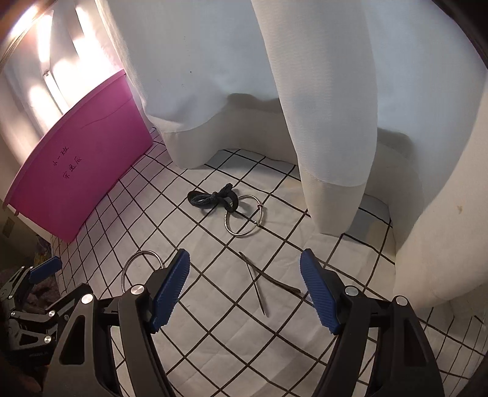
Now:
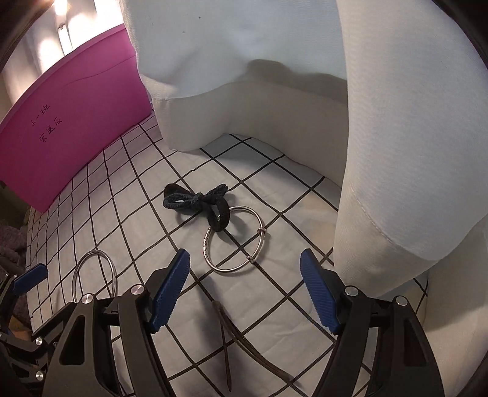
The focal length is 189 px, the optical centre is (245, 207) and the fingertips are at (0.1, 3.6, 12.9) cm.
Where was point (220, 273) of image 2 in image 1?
[239, 237]
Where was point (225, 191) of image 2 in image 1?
[231, 187]
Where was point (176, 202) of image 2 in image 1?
[199, 201]
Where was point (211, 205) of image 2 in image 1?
[224, 198]
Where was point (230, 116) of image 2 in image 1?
[221, 137]
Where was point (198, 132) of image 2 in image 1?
[201, 152]
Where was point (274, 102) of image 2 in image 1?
[250, 122]
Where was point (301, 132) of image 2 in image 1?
[272, 139]
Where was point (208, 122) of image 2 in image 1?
[207, 144]
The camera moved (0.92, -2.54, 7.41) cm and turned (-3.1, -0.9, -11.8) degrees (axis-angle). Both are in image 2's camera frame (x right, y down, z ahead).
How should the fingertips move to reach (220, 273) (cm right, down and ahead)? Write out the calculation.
Same point in image 1: (239, 237)
Lens distortion: small
Without the rotation = (239, 237) rotated by (3.1, 0.9, 11.8) degrees = (237, 225)
Shift in y = 225 - 273 = -48 px
Pixels from centre = 225 - 207 = 18 px
Depth = (focal length · move down - pixels from centre · move ahead) / shift = (189 · (-2.54) - 18 · 7.41) / (-48) = (-480.06 - 133.38) / (-48) = -613.44 / (-48) = 12.8 cm
Right of the camera ≈ -1.8 cm
Down from the camera ≈ 4.7 cm
Offset = (right, down, depth) - fingertips = (-1.8, 4.7, 12.8) - (0.1, 3.6, 12.9) = (-1.9, 1.1, -0.1) cm
Between the fingers? maybe
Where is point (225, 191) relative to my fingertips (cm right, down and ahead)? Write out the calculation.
Same point in image 1: (231, 187)
Lens distortion: small
Without the rotation = (231, 187) rotated by (3.1, 0.9, 11.8) degrees = (239, 175)
Shift in y = 175 - 191 = -16 px
Pixels from centre = 175 - 207 = -32 px
Depth = (focal length · move down - pixels from centre · move ahead) / shift = (189 · (-2.54) - (-32) · 7.41) / (-16) = (-480.06 - (-237.12)) / (-16) = -242.94 / (-16) = 15.2 cm
Right of the camera = (x - centre x) · depth / focal length = (225 - 245) · 15.2 / 189 = -1.6 cm
Down from the camera = (y - centre y) · depth / focal length = (191 - 207) · 15.2 / 189 = -1.3 cm
Offset = (right, down, depth) - fingertips = (-1.6, -1.3, 15.2) - (0.1, 3.6, 12.9) = (-1.7, -4.9, 2.3) cm
Between the fingers? no
